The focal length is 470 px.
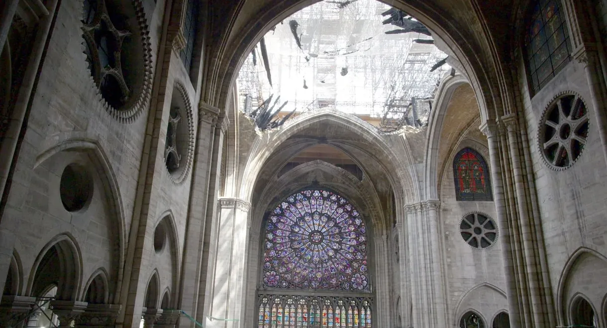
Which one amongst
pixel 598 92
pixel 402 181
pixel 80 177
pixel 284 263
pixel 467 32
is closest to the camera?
pixel 80 177

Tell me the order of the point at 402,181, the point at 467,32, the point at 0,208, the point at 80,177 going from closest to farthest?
1. the point at 0,208
2. the point at 80,177
3. the point at 467,32
4. the point at 402,181

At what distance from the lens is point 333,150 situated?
84.3 ft

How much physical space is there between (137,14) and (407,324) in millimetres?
17031

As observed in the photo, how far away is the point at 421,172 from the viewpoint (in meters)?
19.4

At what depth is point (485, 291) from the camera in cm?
1803

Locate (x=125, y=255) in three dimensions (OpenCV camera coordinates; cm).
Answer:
(-272, 140, 716)

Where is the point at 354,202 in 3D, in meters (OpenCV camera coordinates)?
(3.00, 2.31, 27.88)

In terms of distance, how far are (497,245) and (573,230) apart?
10.1 metres

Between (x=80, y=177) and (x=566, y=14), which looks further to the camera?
(x=566, y=14)

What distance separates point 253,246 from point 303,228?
326 centimetres

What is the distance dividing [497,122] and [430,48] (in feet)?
37.0

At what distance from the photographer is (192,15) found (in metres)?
11.0

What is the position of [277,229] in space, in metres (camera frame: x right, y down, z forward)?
(-1.48, 3.77, 27.09)

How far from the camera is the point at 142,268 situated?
7.20 meters

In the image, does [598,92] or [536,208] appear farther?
[536,208]

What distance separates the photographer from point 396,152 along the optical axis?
20000mm

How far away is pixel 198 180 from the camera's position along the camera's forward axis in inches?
411

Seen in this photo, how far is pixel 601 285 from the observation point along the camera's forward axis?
26.9 feet

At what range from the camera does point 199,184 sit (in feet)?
34.3

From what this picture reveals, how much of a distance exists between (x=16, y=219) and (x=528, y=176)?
9.97 metres

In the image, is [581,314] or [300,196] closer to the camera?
[581,314]

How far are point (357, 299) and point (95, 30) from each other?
2184cm
